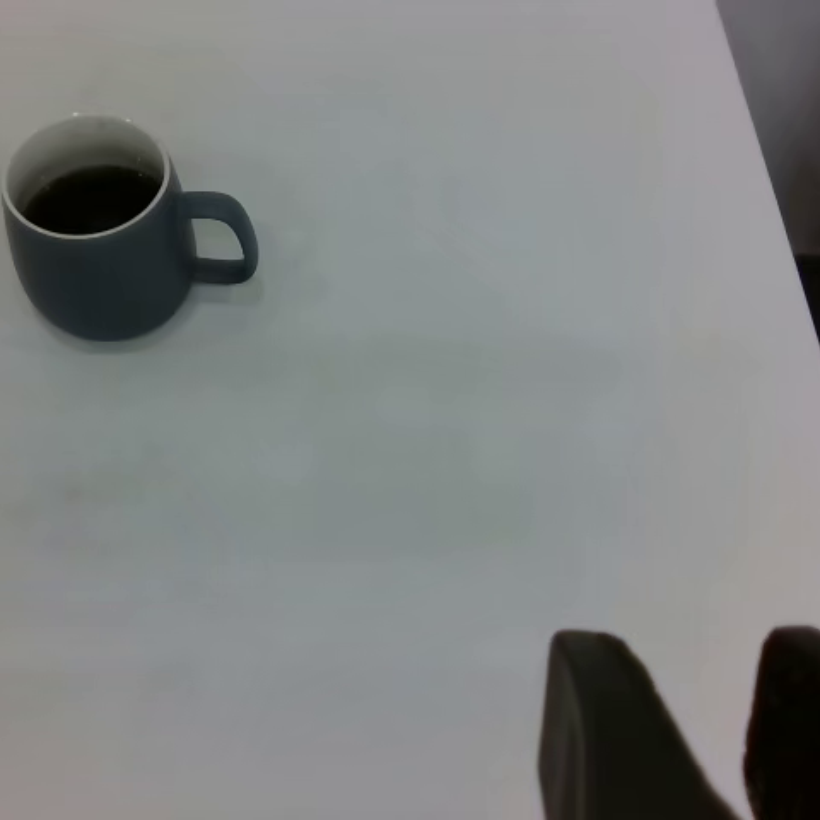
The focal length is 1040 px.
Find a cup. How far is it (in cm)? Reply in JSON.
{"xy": [110, 282], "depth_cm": 52.0}
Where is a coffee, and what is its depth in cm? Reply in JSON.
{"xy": [91, 200], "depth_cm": 56.1}
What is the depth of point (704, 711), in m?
0.464
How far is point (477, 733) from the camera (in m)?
0.459
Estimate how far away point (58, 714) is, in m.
0.463
